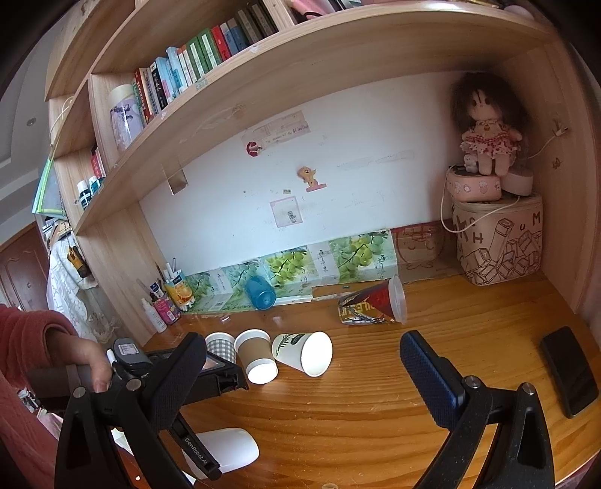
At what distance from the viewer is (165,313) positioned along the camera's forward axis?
2.275 ft

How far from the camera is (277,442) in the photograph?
25.5 cm

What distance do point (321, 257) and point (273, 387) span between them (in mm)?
352

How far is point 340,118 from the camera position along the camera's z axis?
1.388 feet

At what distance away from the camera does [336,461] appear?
207 millimetres

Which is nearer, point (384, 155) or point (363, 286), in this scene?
point (384, 155)

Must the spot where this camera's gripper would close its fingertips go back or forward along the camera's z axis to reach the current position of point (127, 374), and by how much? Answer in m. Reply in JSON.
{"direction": "back", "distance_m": 0.021}

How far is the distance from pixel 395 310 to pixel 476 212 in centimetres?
22.8

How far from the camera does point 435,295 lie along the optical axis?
409mm

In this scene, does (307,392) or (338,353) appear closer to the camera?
(307,392)

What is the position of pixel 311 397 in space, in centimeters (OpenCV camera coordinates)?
(1.0, 19.9, 31.4)

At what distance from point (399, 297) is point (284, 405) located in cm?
25.5

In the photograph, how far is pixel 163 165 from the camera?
1.442 feet

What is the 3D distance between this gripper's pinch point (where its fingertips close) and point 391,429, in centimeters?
21.9

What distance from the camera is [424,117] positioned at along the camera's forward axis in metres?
0.368

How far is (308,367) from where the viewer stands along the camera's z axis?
328 mm

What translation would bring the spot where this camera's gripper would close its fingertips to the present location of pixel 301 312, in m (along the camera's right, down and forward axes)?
(-0.008, 0.070, 0.399)

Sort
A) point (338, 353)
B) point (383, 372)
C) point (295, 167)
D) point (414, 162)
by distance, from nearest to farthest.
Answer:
point (383, 372)
point (338, 353)
point (414, 162)
point (295, 167)

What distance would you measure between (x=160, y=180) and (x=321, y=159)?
490 millimetres

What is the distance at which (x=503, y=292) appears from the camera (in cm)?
32.2

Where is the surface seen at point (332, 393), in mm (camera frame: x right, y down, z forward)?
(41, 190, 308)

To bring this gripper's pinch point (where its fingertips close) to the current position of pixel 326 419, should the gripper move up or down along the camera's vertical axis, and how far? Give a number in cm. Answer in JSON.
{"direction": "down", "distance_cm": 17.6}

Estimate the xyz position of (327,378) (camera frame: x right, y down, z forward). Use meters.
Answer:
(0.036, 0.179, 0.337)

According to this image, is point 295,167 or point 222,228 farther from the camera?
point 222,228

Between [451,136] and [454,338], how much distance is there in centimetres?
40.7

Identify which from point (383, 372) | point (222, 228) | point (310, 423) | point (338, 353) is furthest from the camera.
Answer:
point (222, 228)

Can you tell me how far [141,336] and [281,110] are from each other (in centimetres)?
80.7
